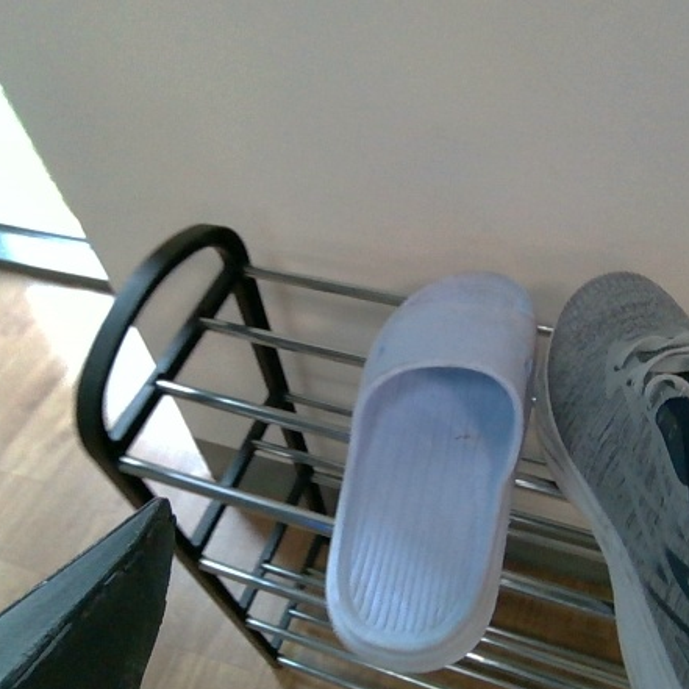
Along the approach direction, how far must the gripper still advance to reach the outer sneaker seen at (x=627, y=352), in cm? Answer in JSON.
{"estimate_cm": 17.8}

Is the outer sneaker seen at (x=627, y=352) to the gripper's left or to its right? Answer in JSON.
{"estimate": "right"}

